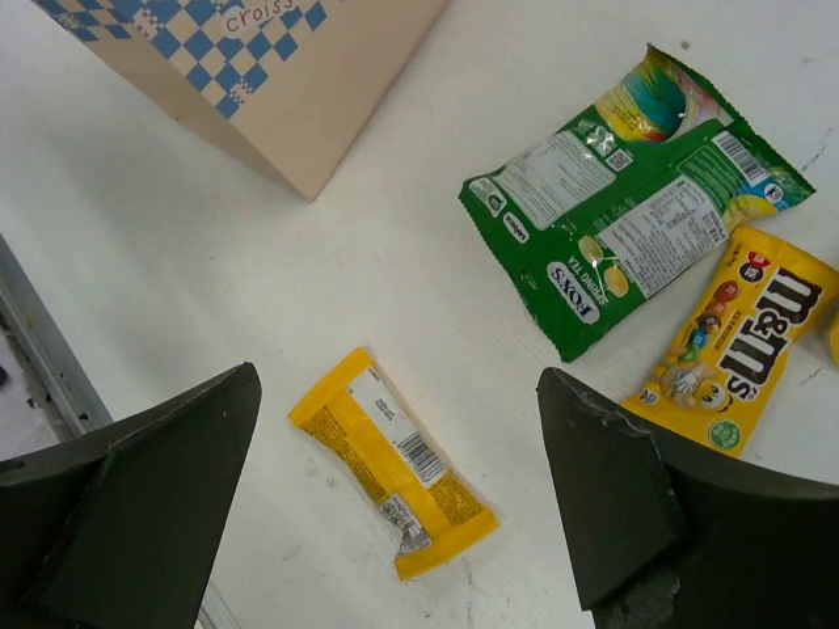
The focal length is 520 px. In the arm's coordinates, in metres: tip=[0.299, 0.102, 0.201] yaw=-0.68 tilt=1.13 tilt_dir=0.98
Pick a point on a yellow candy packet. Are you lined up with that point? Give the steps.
Yellow candy packet: at (354, 412)
Going straight down, the gripper lands at: (465, 415)
Gap right in the image: about -0.067 m
Gap up in the image: about 0.001 m
Image right, in the arm's axes = (cos(yaw), sin(yaw)) = (cos(-0.68), sin(-0.68)) = (0.778, -0.629)
Image up, in the arm's axes = (-sin(yaw), cos(yaw)) = (0.629, 0.778)
Move = gap right * image right + gap up * image up = -0.067 * (0.778, -0.629) + 0.001 * (0.629, 0.778) = (-0.051, 0.043) m
Goal = tip + move = (0.299, 0.102) + (-0.051, 0.043) = (0.248, 0.145) m
Length of the move = sqrt((-0.051)^2 + 0.043^2) = 0.067 m
Lined up (within 0.02 m)? 0.067 >= 0.02, so no
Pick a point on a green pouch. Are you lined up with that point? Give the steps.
Green pouch: at (601, 212)
Going straight down, the gripper lands at: (465, 415)
Gap right in the image: about 0.086 m
Gap up in the image: about 0.117 m
Image right, in the arm's axes = (cos(yaw), sin(yaw)) = (cos(-0.68), sin(-0.68)) = (0.778, -0.629)
Image up, in the arm's axes = (-sin(yaw), cos(yaw)) = (0.629, 0.778)
Move = gap right * image right + gap up * image up = 0.086 * (0.778, -0.629) + 0.117 * (0.629, 0.778) = (0.141, 0.037) m
Goal = tip + move = (0.299, 0.102) + (0.141, 0.037) = (0.440, 0.139) m
Length of the move = sqrt(0.141^2 + 0.037^2) = 0.146 m
Lined up (within 0.02 m)? 0.146 >= 0.02, so no
